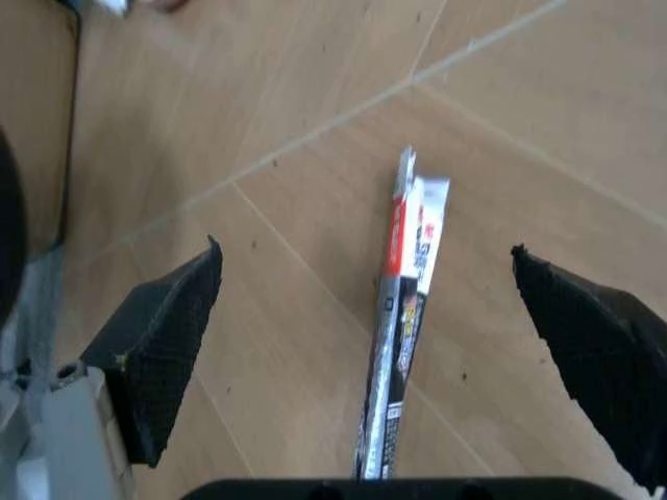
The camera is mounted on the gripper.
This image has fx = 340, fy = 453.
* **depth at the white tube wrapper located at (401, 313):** 224 mm.
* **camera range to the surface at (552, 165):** 210 mm.
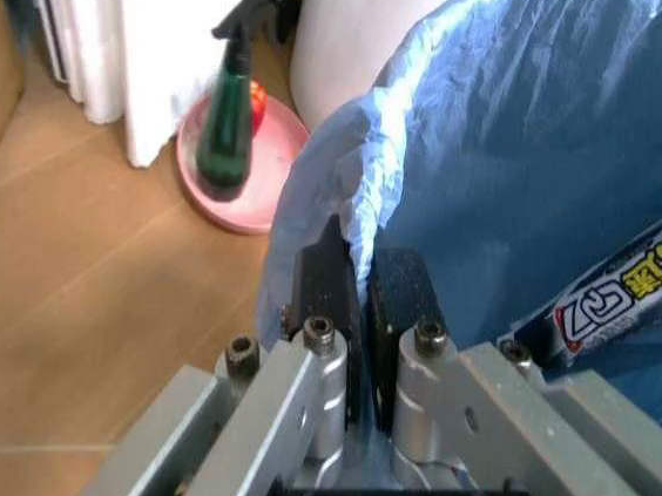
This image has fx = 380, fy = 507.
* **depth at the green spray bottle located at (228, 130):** 477 mm.
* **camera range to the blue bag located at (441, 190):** 205 mm.
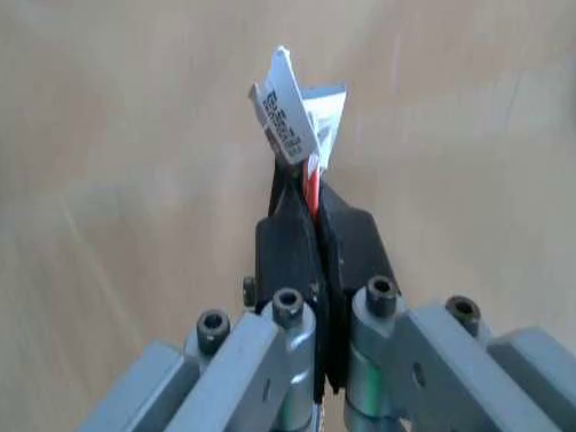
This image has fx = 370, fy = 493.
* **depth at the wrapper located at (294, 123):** 119 mm.
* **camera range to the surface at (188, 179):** 292 mm.
